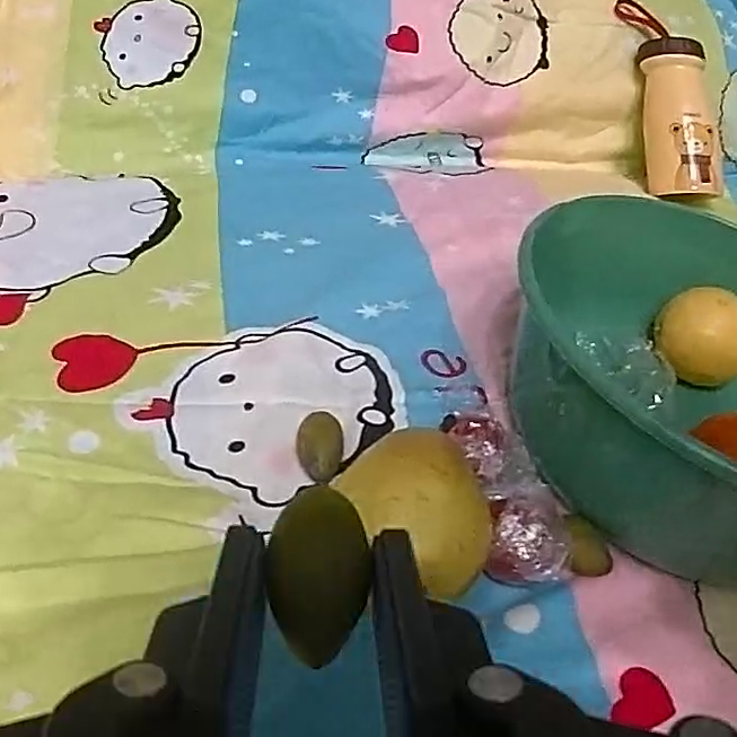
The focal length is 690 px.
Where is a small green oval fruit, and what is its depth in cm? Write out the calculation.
Location: (321, 567)
Endpoints: (319, 484), (319, 667)
Span in pixels = 667 − 484 = 183 px
True span ≈ 3.2 cm
Depth = focal length × true span / span in pixels = 690 × 3.2 / 183 = 12.1 cm
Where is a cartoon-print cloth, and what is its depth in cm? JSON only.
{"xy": [76, 190], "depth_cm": 43.1}
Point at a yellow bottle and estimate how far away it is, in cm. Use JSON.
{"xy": [684, 165], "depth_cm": 49.3}
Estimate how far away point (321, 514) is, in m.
0.12
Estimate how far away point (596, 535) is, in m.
0.24
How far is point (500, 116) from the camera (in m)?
0.53
